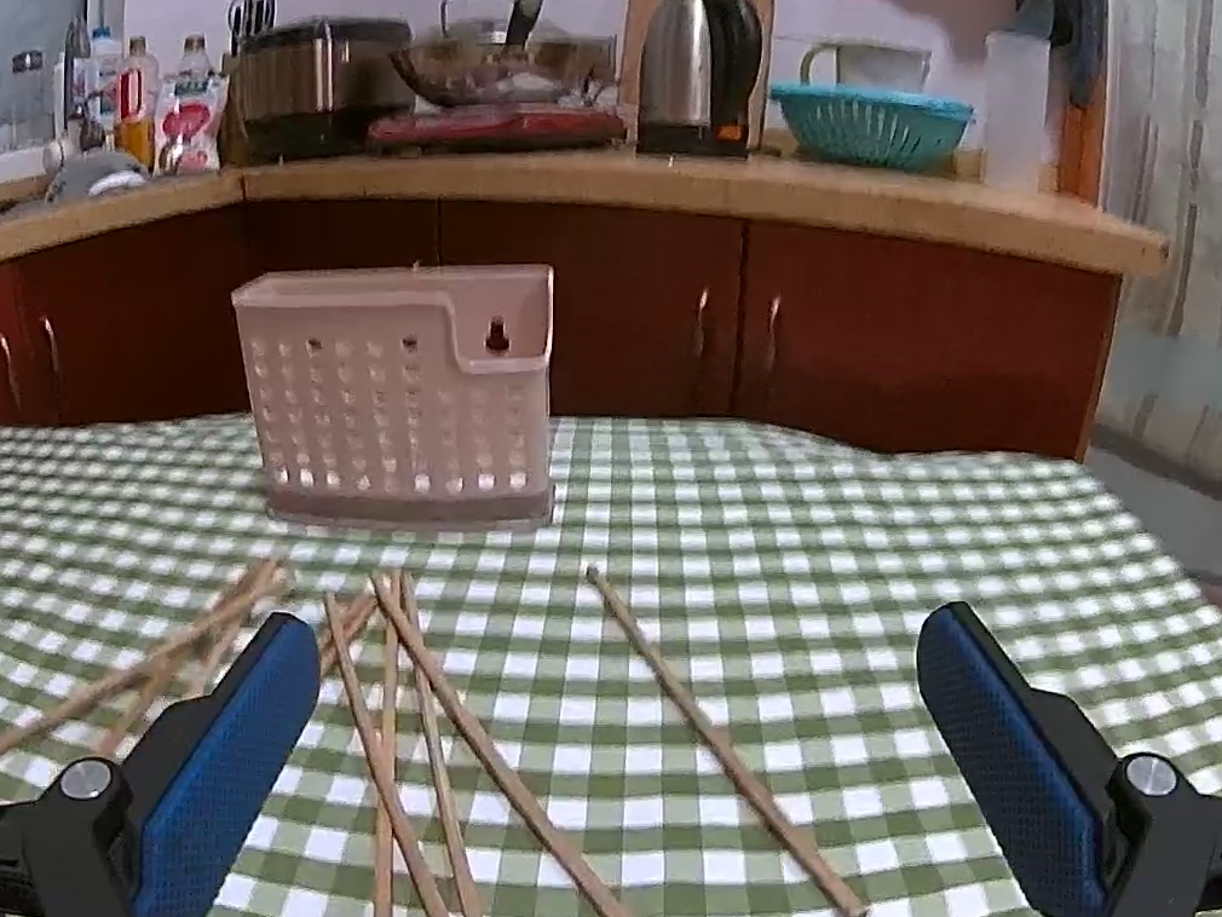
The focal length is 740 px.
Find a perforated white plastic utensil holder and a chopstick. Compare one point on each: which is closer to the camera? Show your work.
Perforated white plastic utensil holder: at (398, 392), depth ≈ 40.9 cm
Chopstick: at (801, 846), depth ≈ 23.3 cm
Depths: 23.3 < 40.9
Answer: chopstick
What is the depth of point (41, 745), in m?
0.240
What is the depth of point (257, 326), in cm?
39.5
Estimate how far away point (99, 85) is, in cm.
104.2
